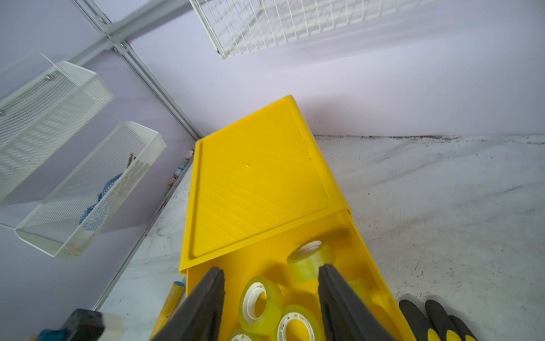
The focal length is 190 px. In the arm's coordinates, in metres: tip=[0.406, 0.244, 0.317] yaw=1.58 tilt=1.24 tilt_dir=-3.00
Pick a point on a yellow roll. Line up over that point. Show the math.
Yellow roll: at (294, 311)
Where the gripper would land: (341, 332)
Offset right in the image ≈ -0.024 m
Offset up in the image ≈ 0.004 m
Image right, in the arm's axes = (cos(yaw), sin(yaw)) = (cos(1.58), sin(1.58)) = (-0.009, 1.000)
Image up, in the arm's axes = (-sin(yaw), cos(yaw)) = (-1.000, -0.009)
Move = offset right × image right + offset up × image up = -0.024 × (-0.009, 1.000) + 0.004 × (-1.000, -0.009) = (-0.004, -0.024) m
Goal = tip + move = (0.406, 0.244) + (-0.004, -0.024) = (0.402, 0.220) m
Length of the move = √((-0.004)² + (-0.024)²) = 0.024 m
Already lined up (within 0.02 m)? 0.024 ≥ 0.02, so no
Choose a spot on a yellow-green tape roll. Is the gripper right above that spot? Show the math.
Yellow-green tape roll: at (262, 324)
Where the gripper would land: (341, 332)
Offset right in the image ≈ -0.054 m
Offset up in the image ≈ -0.006 m (as if seen from straight overhead; perspective puts the point's pixel above the landing spot)
Image right, in the arm's axes = (cos(yaw), sin(yaw)) = (cos(1.58), sin(1.58)) = (-0.009, 1.000)
Image up, in the arm's axes = (-sin(yaw), cos(yaw)) = (-1.000, -0.009)
Move = offset right × image right + offset up × image up = -0.054 × (-0.009, 1.000) + (-0.006) × (-1.000, -0.009) = (0.006, -0.054) m
Goal = tip + move = (0.406, 0.244) + (0.006, -0.054) = (0.412, 0.190) m
Length of the move = √(0.006² + (-0.054)²) = 0.054 m
Lined up (within 0.02 m)? 0.054 ≥ 0.02, so no
